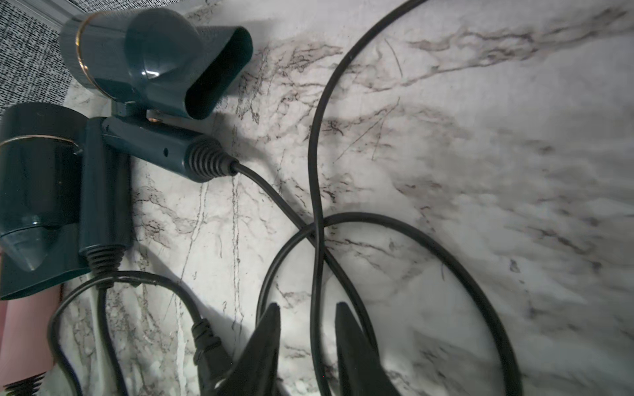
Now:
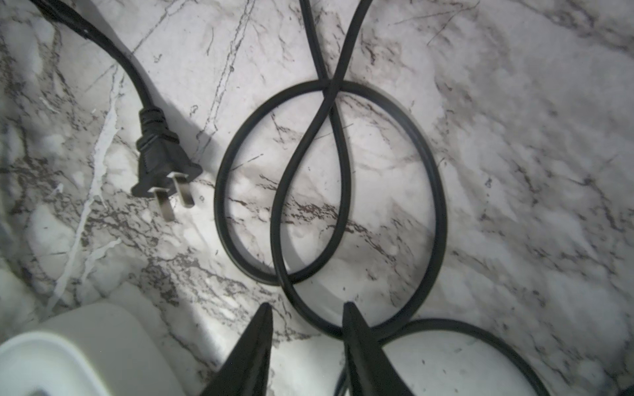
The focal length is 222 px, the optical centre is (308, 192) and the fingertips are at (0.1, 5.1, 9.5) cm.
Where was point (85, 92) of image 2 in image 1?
[163, 321]
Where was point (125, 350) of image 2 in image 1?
out of view
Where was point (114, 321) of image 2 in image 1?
out of view
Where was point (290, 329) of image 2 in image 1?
out of view
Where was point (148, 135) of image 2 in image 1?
[198, 351]
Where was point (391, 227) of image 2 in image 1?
[425, 363]
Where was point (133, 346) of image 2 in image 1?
out of view
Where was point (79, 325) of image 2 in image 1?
out of view
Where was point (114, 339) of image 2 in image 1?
out of view
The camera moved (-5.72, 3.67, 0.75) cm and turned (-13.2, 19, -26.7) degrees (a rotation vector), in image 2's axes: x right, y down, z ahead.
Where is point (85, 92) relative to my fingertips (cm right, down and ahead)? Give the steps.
Same point in image 1: (163, 321)
Lens distortion: small
Without the rotation = (163, 321) rotated by (13.2, -19, 26.7) degrees = (-6, 178)
Shift in x = -6 − 85 = -91 px
Pixels from centre = -6 − 308 = -314 px
Depth = (focal length × move right − pixels from centre × move ahead) ÷ shift = (222 × (-5.72) − (-314) × 0.75) ÷ (-91) = (-1269.84 − (-235.5)) ÷ (-91) = -1034.34 ÷ (-91) = 11.4 cm
Right of the camera ≈ -11.5 cm
Down from the camera ≈ -4.7 cm
From the fingertips = (right, down, depth) − fingertips = (-11.5, -4.7, 11.4) − (0.1, 5.1, 9.5) = (-11.6, -9.8, 1.9) cm
If I closed now, would that point be between the fingertips? no
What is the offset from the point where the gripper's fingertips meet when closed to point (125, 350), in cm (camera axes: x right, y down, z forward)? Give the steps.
Same point in image 1: out of view, so can't triangulate
Depth ≈ 9.9 cm
Right of the camera ≈ -8.1 cm
Down from the camera ≈ 6.6 cm
From the fingertips = (right, down, depth) − fingertips = (-8.1, 6.6, 9.9) − (0.1, 5.1, 9.5) = (-8.2, 1.5, 0.4) cm
If I closed now, would that point be between the fingertips? no
